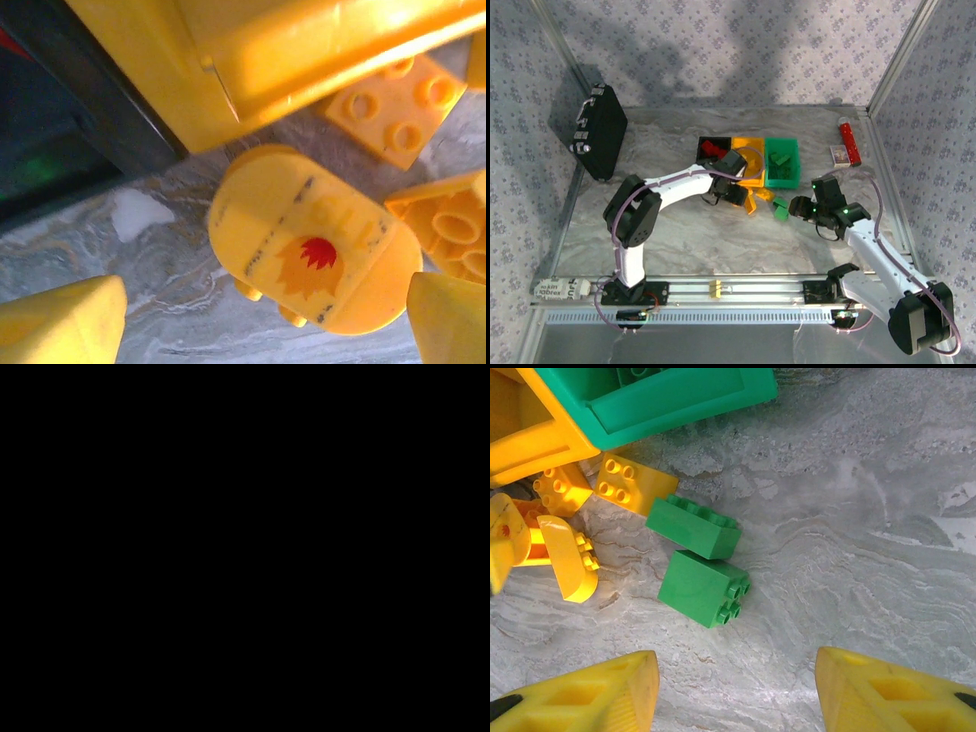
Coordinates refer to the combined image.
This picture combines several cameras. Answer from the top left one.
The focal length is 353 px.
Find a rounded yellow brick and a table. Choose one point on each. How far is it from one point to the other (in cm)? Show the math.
Rounded yellow brick: pixel (314, 242), depth ≈ 9.6 cm
Table: pixel (176, 305), depth ≈ 13.0 cm
Difference in the image plane ≈ 5.6 cm
Depth difference = 13.0 − 9.6 = 3.4 cm
Total distance = √(difference in the image plane² + depth difference²) = √(5.6² + 3.4²) = 6.6 cm
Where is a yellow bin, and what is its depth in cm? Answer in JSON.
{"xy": [238, 28], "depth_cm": 7.3}
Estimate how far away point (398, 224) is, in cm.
9.6
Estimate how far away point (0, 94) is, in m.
0.113
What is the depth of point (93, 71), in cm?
6.1
